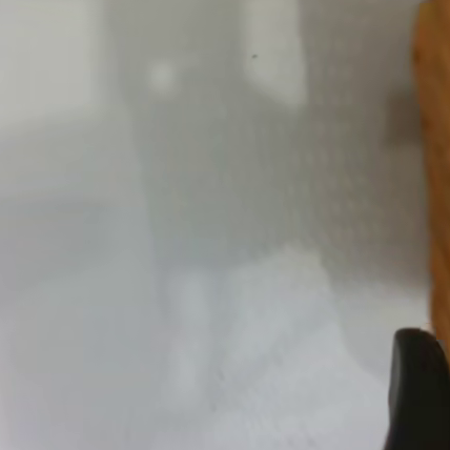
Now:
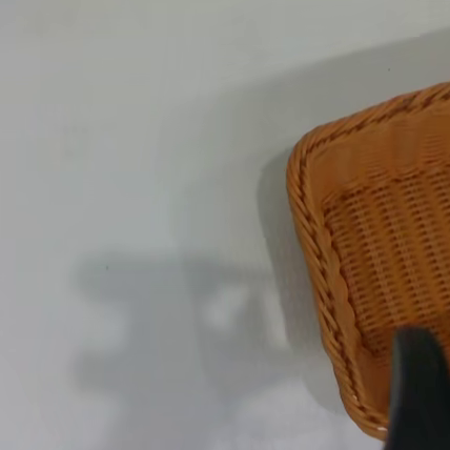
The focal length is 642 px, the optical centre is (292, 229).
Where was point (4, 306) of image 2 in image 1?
out of view
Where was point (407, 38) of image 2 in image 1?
out of view
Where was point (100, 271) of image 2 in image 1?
out of view
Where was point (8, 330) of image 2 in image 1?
out of view
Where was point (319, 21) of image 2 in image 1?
out of view
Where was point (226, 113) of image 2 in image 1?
out of view
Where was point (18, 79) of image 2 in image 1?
out of view
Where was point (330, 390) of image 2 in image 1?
[387, 341]
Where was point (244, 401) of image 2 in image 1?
[242, 353]
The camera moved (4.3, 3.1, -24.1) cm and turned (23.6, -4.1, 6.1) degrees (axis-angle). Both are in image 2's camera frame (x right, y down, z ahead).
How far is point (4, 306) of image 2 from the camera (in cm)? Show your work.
In image 1: out of view, so can't triangulate
Estimated depth ≈ 45.2 cm
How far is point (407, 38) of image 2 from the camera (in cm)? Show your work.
In image 1: out of view, so can't triangulate
Estimated depth ≈ 52.4 cm
